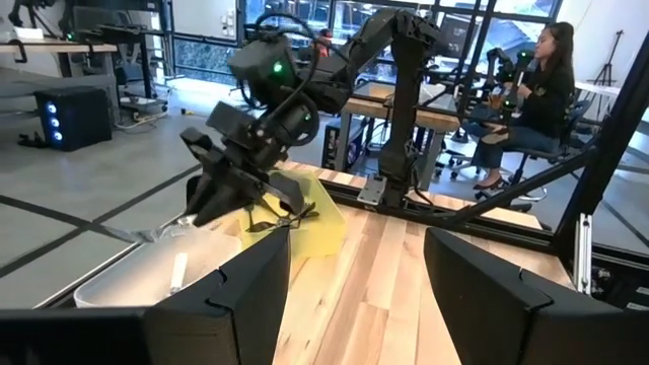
The depth of the seated person at (527, 101) is 2.22 m.
Of the two, the point at (584, 153) and the point at (348, 62), the one nearest the camera is the point at (348, 62).
The distance separating the seated person at (527, 101) and the point at (47, 263) is roughly 2.97 m.
In this image, the depth of the point at (218, 64) is roughly 4.84 m.
From the point at (218, 64) to the point at (584, 153) it is 5.03 m.
